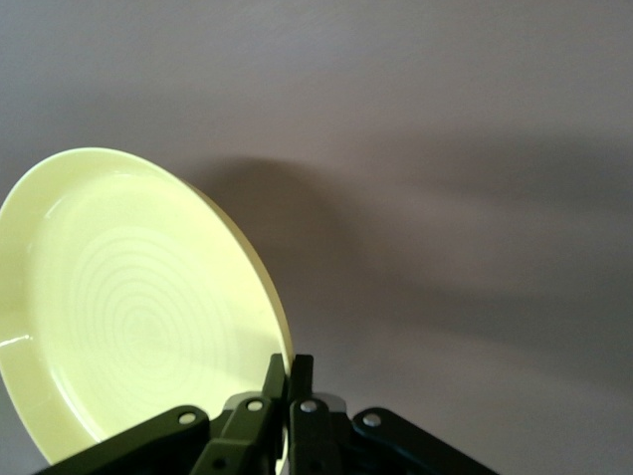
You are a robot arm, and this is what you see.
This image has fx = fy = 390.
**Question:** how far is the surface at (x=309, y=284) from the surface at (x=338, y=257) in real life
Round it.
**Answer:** 3 cm

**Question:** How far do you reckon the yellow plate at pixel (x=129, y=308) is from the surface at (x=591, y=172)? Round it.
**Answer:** 25 cm

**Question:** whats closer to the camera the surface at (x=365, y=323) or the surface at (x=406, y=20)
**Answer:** the surface at (x=406, y=20)

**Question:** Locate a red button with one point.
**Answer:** This photo doesn't show any red button.

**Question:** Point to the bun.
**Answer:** This image doesn't seem to have a bun in it.

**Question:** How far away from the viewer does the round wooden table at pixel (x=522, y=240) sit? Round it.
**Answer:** The camera can't see the round wooden table from here.

